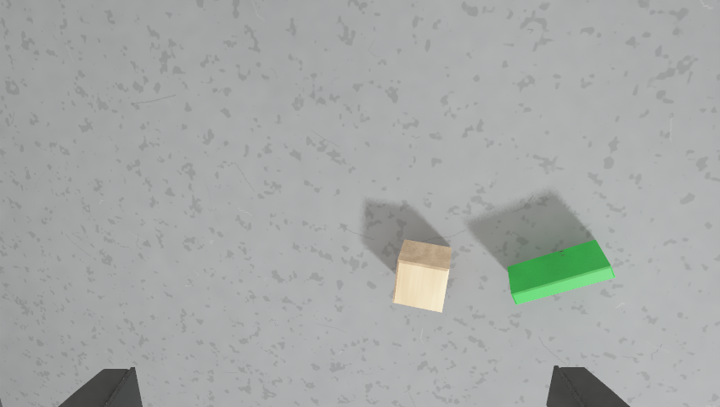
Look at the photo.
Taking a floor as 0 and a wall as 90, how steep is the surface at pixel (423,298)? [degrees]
0 degrees
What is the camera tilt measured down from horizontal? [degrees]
65 degrees
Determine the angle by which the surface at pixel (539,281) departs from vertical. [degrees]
1 degree
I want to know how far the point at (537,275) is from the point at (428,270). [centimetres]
6 centimeters
